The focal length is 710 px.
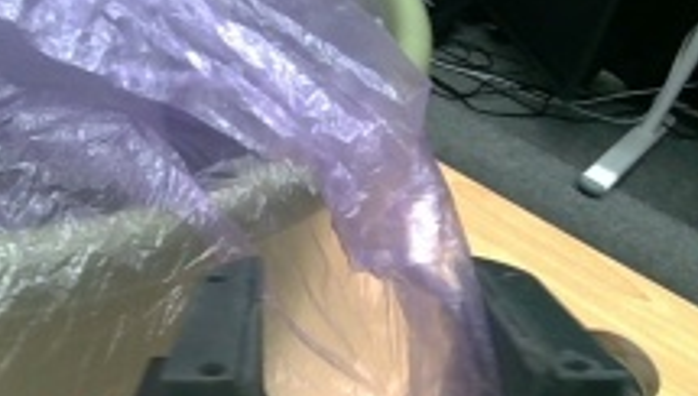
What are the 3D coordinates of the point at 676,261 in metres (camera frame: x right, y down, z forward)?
(0.696, 0.139, 1.552)

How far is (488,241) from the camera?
438mm

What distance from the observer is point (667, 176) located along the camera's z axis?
5.923 ft

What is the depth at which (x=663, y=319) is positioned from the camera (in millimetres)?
415

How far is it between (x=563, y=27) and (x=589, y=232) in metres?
0.516

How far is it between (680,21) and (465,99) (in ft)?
1.758

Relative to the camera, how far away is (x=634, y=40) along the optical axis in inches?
75.73

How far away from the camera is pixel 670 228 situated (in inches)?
64.50

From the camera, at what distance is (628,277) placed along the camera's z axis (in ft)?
1.437

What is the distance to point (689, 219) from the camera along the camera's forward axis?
1683 millimetres

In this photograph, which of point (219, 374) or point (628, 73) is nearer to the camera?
point (219, 374)

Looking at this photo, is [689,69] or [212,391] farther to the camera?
[689,69]

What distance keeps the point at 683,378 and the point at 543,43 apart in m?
1.568

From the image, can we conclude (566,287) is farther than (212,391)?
Yes

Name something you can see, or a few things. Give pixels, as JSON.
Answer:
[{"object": "bag", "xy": [391, 225]}]

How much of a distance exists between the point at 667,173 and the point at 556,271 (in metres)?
1.546

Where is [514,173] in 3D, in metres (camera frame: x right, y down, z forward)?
(0.381, -0.053, 1.688)

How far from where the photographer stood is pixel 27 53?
22.6 cm
